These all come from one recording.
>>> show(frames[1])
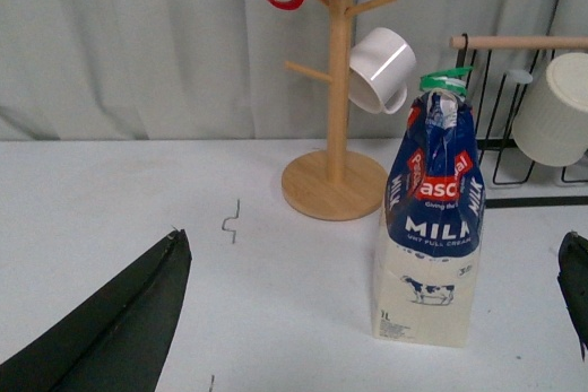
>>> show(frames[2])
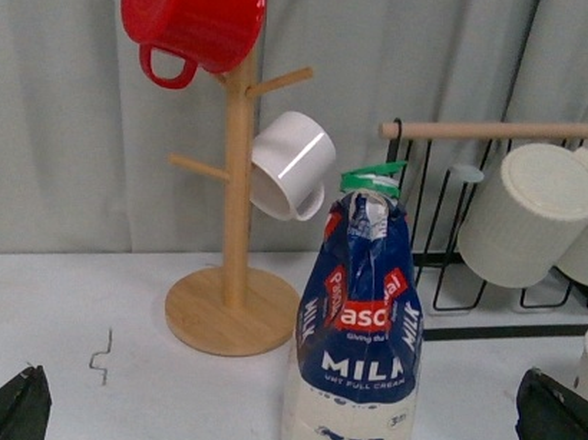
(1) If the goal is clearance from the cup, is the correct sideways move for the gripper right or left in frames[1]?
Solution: left
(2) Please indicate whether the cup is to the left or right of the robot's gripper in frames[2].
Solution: left
